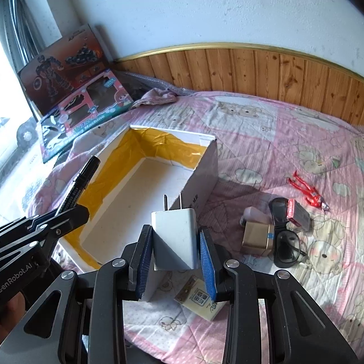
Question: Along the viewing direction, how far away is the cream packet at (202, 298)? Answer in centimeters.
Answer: 22.6 centimeters.

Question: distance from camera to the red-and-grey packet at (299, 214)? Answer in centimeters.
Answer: Estimated at 26.1 centimeters.

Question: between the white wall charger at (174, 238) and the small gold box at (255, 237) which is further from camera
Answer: The small gold box sits farther back.

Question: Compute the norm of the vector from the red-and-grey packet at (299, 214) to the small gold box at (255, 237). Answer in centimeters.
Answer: They're about 10.1 centimeters apart.

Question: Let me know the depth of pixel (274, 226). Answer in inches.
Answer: That's 10.9 inches.

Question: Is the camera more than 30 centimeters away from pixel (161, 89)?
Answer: yes

